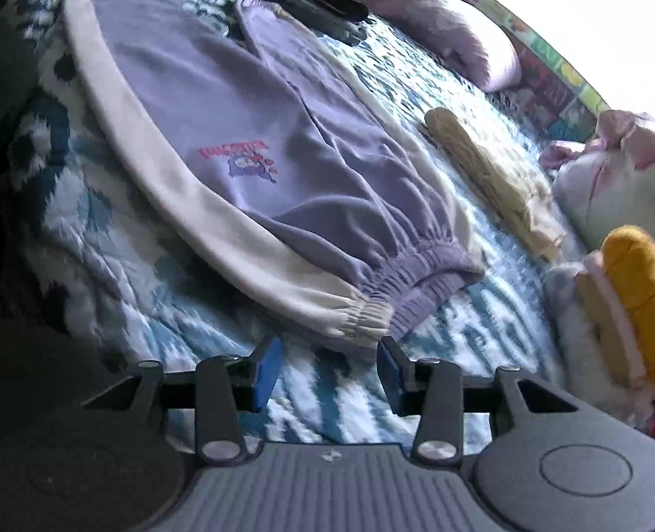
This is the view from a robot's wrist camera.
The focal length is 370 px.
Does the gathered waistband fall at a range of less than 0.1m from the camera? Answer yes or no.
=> No.
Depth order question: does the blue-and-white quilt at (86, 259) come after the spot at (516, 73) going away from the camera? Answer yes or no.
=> No.
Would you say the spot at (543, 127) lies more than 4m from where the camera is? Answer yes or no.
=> No.
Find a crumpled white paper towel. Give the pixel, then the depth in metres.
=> Not in this picture.
